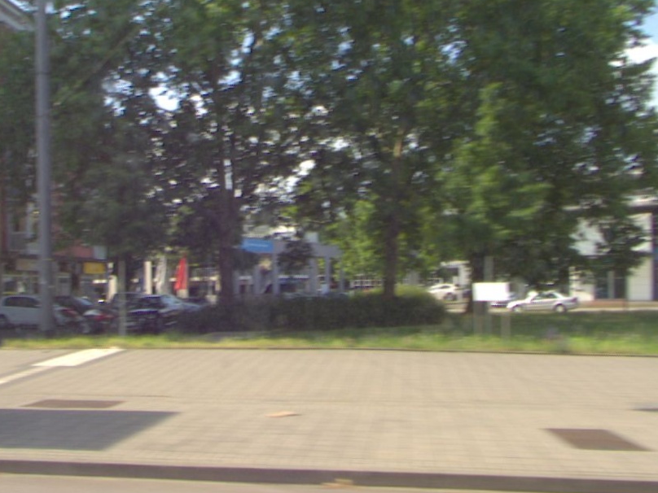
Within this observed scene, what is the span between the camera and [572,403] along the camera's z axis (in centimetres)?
1153

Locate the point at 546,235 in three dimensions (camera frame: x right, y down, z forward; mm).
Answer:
(9207, -417, 36640)

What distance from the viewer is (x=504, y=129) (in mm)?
32018

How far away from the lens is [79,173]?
23.6m

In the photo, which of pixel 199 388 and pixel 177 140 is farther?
pixel 177 140

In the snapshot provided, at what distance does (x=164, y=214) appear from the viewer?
3551 cm

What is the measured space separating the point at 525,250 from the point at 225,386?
3422 centimetres

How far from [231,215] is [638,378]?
69.7 ft

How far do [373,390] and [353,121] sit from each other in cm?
1920

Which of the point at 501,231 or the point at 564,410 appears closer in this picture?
the point at 564,410

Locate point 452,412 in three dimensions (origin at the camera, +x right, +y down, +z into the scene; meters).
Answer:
(1.51, 2.02, 10.37)

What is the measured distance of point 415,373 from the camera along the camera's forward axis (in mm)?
14254

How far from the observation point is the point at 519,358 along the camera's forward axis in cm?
1694

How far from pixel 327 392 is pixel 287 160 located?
84.3 ft

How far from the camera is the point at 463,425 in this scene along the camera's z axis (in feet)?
30.4

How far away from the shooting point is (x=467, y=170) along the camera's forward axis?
20336 millimetres

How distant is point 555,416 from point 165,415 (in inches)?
186

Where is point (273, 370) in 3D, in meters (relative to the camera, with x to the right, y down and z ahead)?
(-1.03, 2.18, 14.51)

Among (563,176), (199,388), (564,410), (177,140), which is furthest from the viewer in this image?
(563,176)

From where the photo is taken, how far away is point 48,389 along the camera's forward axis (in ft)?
40.3

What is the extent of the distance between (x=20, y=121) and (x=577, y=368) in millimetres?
17933

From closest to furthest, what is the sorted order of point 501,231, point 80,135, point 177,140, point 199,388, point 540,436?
point 540,436 → point 199,388 → point 501,231 → point 80,135 → point 177,140

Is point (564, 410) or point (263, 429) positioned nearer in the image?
point (263, 429)
